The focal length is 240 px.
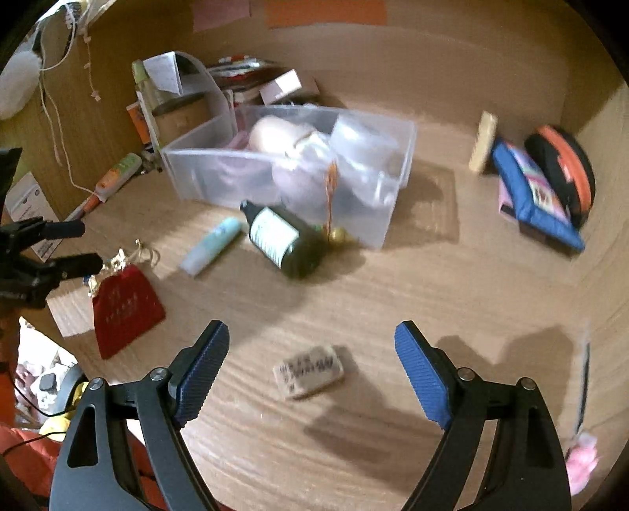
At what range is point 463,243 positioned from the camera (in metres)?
0.204

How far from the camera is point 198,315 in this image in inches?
6.63

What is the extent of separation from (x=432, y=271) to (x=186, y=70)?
42.5cm

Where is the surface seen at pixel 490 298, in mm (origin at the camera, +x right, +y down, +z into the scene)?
(153, 32, 163)

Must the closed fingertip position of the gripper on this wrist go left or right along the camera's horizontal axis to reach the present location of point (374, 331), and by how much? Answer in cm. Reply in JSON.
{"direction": "right", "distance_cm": 4.2}

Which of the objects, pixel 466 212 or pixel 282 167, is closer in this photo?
pixel 282 167

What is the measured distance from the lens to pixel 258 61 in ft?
0.962

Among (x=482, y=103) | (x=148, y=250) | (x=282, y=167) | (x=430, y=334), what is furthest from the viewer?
(x=482, y=103)

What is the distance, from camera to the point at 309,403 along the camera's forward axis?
0.415 feet

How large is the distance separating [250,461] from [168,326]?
4.61 inches

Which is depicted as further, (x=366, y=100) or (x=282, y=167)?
(x=366, y=100)

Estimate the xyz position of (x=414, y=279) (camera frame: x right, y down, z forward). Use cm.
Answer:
(8.4, 1.5, 18.2)

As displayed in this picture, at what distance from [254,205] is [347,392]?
168mm

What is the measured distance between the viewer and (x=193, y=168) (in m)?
0.219

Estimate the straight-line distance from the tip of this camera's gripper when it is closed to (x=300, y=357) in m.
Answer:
0.024

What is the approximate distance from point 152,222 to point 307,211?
198 millimetres

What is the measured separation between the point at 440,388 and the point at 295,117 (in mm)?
333

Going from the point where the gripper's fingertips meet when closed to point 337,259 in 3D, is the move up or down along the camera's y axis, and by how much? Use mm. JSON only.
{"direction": "up", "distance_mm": 38}

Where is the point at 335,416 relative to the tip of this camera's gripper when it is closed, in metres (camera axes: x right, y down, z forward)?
(0.013, 0.055, -0.009)

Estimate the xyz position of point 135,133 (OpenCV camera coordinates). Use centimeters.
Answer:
(-36.1, -26.2, 34.8)

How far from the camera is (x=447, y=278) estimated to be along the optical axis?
7.06 inches

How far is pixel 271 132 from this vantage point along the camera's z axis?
0.759 ft

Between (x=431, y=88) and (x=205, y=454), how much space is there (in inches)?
19.23

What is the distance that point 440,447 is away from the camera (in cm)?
4.1

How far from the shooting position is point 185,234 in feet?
0.755

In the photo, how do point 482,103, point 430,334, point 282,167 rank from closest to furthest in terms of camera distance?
point 430,334 → point 282,167 → point 482,103

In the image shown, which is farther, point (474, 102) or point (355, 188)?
point (474, 102)
